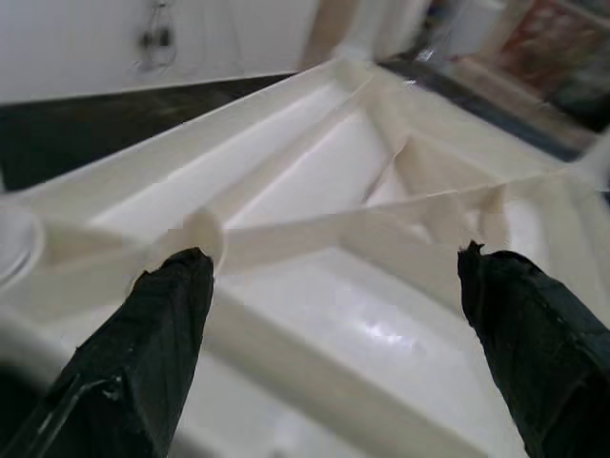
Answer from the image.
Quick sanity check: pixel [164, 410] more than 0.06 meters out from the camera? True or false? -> true
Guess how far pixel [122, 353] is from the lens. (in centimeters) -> I'd estimate 6.1 centimeters.
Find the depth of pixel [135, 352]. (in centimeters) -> It's roughly 6.2 centimeters from the lens.
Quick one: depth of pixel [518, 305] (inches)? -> The camera is 3.1 inches from pixel [518, 305].
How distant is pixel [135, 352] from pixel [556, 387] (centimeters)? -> approx 7.1 centimeters
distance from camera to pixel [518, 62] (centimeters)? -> Depth: 91.9 centimeters.
